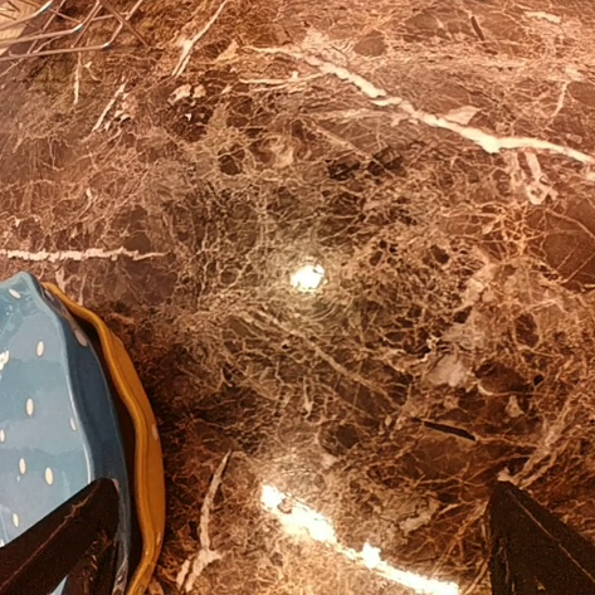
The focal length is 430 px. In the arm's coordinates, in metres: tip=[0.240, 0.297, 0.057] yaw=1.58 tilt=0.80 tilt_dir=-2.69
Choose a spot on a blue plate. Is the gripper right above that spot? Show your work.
Blue plate: at (34, 419)
Spot straight below the gripper: (361, 479)
Error right in the picture ~ -0.143 m
Error up in the picture ~ 0.014 m
Picture right, in the arm's axes = (cos(yaw), sin(yaw)) = (cos(1.58), sin(1.58)) = (-0.009, 1.000)
Picture up, in the arm's axes = (-sin(yaw), cos(yaw)) = (-1.000, -0.009)
Move = error right * picture right + error up * picture up = -0.143 * (-0.009, 1.000) + 0.014 * (-1.000, -0.009) = (-0.013, -0.143) m
New position = tip + move = (0.240, 0.297) + (-0.013, -0.143) = (0.227, 0.154) m
Distance to move = sqrt((-0.013)**2 + (-0.143)**2) = 0.144 m
Lined up (within 0.02 m)? 0.144 >= 0.02, so no
